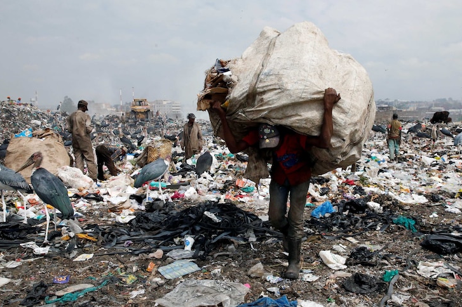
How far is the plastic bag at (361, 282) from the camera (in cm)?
284.4
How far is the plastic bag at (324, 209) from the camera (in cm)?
507.8
